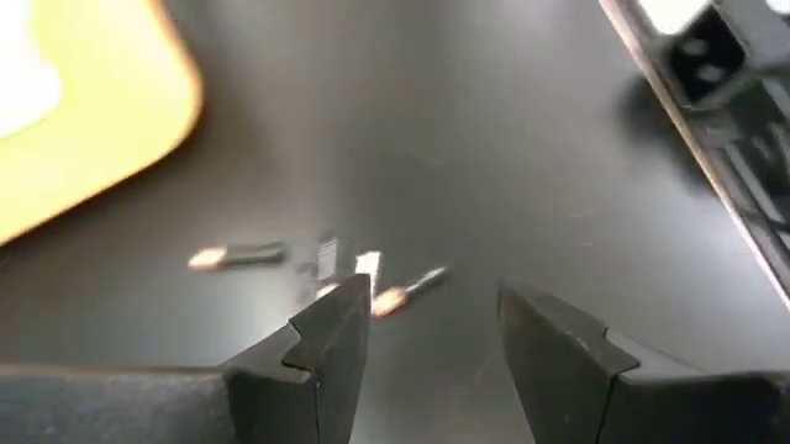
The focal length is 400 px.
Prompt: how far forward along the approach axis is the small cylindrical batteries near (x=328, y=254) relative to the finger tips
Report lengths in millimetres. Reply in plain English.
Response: Counting only the direction the gripper points, the small cylindrical batteries near (x=328, y=254) is ahead of the jaw tips by 93 mm.

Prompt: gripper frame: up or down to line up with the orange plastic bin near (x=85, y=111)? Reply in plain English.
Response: For pointing at the orange plastic bin near (x=85, y=111), the required vertical shift in the gripper's frame is up.

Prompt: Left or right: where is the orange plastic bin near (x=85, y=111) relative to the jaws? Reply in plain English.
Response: The side of the gripper that the orange plastic bin near (x=85, y=111) is on is the left.

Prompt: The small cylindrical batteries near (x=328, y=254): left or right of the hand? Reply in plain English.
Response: From the hand's current position, the small cylindrical batteries near (x=328, y=254) is to the left.

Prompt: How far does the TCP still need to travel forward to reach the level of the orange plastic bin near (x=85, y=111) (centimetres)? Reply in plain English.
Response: The along-axis distance from the fingertips to the orange plastic bin near (x=85, y=111) works out to 7.6 cm.

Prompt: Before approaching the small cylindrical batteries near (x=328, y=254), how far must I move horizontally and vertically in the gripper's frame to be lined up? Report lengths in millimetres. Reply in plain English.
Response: The sideways and vertical offset from the gripper's axis to the small cylindrical batteries near (x=328, y=254) is 46 mm left and 29 mm down.

